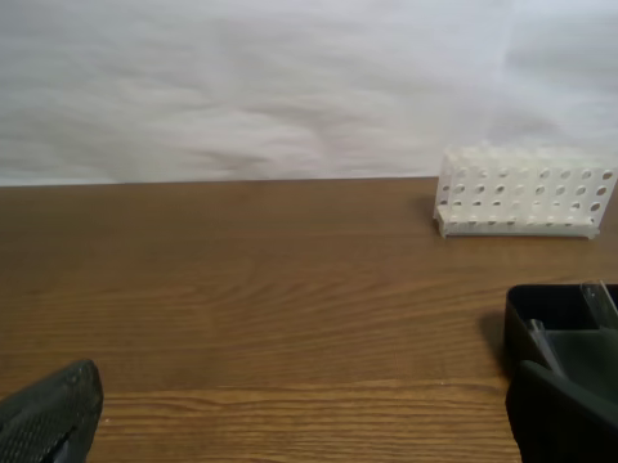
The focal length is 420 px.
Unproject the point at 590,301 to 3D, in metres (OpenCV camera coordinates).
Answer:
(0.230, 0.057, 0.341)

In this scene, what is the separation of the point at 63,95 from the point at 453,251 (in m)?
0.549

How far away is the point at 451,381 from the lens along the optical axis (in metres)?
0.309

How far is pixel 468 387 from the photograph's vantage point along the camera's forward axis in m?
0.305

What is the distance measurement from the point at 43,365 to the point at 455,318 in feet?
1.131

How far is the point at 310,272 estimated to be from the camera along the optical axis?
1.419ft

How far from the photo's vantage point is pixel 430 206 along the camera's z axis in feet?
1.829

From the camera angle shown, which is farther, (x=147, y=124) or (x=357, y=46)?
(x=147, y=124)

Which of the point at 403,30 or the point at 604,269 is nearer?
the point at 604,269

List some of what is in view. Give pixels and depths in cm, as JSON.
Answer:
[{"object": "rack", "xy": [522, 193], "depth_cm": 46.4}, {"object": "tray", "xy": [542, 309], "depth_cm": 34.2}]

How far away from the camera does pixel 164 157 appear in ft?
2.019

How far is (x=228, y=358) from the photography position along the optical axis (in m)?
0.331

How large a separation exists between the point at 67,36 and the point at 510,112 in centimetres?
61.0

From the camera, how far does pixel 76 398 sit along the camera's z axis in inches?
3.41

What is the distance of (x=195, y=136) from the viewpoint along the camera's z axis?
0.602m

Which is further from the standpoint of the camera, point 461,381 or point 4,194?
point 4,194

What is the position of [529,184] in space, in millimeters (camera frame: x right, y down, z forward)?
(242, -51, 459)

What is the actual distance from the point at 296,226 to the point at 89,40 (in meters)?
0.362
